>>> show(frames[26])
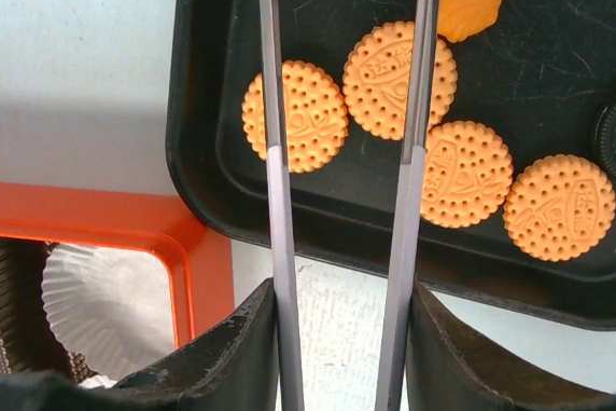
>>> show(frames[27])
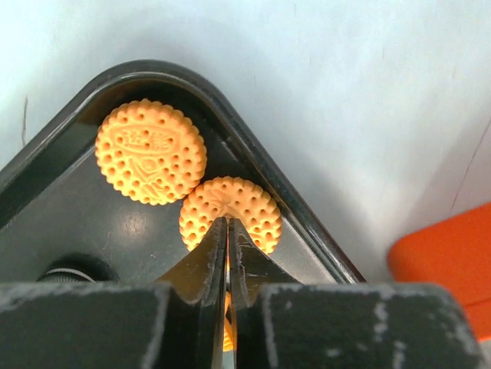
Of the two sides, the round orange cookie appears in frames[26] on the right.
